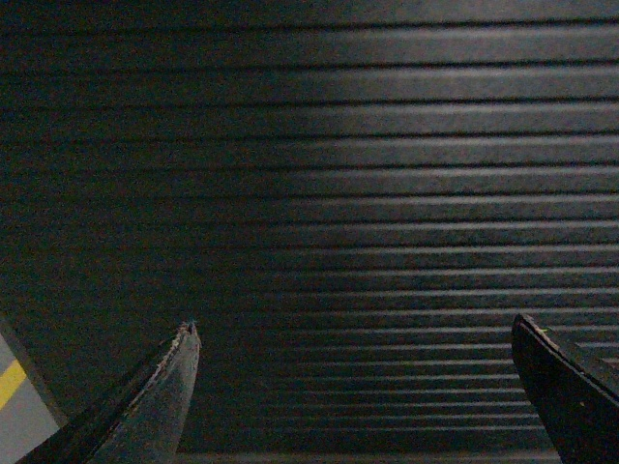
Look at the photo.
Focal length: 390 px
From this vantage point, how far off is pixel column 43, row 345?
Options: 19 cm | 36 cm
36 cm
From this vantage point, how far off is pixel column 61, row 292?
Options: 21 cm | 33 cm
33 cm
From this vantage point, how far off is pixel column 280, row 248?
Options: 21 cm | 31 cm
31 cm
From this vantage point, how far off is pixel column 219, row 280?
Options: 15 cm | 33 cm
33 cm
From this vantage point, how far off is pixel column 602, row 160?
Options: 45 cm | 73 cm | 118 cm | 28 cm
28 cm
